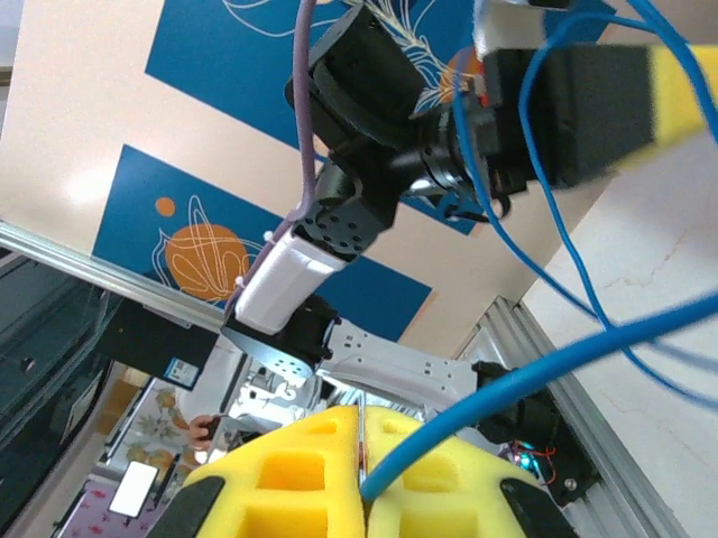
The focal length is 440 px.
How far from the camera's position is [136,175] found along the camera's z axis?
0.764 m

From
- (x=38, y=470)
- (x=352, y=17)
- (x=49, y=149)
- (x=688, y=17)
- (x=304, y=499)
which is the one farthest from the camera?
(x=38, y=470)

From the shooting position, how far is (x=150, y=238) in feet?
2.673

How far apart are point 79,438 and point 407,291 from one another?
5.709m

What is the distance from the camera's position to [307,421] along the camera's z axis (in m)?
0.082

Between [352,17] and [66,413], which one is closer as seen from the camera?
[352,17]

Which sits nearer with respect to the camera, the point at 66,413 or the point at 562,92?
the point at 562,92

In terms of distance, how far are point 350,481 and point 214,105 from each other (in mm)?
754

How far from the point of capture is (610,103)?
17.9cm

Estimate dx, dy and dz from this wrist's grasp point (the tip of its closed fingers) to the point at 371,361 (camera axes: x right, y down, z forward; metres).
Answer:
(0.017, 0.078, 0.438)

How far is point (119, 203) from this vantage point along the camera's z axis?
786mm

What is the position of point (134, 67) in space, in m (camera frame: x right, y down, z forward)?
(-0.353, -0.319, 0.691)

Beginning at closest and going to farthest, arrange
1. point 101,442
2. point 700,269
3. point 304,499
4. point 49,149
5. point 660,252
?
point 304,499
point 700,269
point 660,252
point 49,149
point 101,442

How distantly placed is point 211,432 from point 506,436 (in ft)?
2.417

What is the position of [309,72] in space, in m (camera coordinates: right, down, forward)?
(-0.028, -0.114, 0.255)

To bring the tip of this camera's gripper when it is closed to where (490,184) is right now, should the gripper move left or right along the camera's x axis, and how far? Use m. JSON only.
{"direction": "right", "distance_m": 0.063}

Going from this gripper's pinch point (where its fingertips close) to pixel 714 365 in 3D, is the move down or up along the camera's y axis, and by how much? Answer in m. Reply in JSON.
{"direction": "down", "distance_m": 0.065}

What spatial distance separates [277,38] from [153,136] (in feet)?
0.867

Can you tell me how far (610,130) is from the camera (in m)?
0.182

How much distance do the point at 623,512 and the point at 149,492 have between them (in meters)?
3.628

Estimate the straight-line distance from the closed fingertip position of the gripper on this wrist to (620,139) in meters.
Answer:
0.163

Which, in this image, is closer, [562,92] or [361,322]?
[562,92]

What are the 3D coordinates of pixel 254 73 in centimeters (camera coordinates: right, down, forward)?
(-16.3, -31.1, 69.7)

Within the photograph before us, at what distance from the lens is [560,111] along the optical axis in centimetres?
20.2

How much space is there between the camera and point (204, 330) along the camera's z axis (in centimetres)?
101.6

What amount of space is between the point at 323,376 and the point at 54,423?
19.638 ft

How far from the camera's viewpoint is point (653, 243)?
57.9 centimetres
